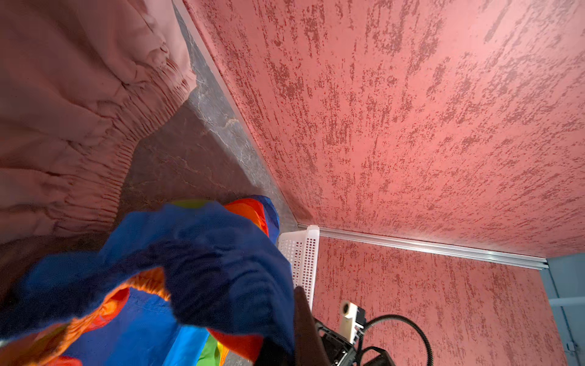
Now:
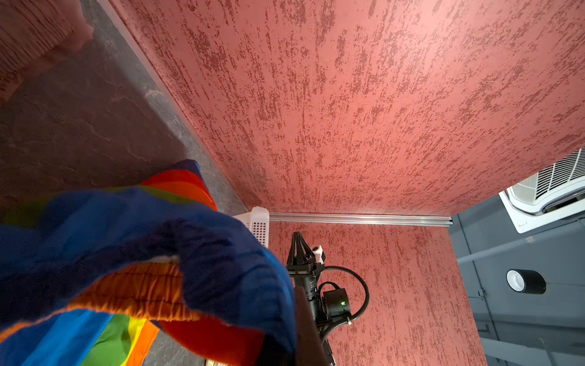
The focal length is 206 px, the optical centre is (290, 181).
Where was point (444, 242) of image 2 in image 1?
[534, 288]
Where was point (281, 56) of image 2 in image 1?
[363, 86]
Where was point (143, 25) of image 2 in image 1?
[229, 60]
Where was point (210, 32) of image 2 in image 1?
[292, 64]
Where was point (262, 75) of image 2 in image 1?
[337, 103]
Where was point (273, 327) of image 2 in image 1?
on the gripper
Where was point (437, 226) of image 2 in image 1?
[524, 267]
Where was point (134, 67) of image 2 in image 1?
[219, 100]
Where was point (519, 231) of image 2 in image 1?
out of view
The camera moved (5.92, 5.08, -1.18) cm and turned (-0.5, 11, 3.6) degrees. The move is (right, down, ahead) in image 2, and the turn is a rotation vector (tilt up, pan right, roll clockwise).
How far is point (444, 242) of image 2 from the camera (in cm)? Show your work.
Match in image 1: (534, 288)
Lens distortion: small, but non-square pixels can throw off triangulation
Depth ≈ 91.5 cm
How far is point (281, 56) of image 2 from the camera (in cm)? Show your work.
Match in image 1: (363, 86)
Lens distortion: small, but non-square pixels can throw off triangulation
Depth ≈ 36.0 cm
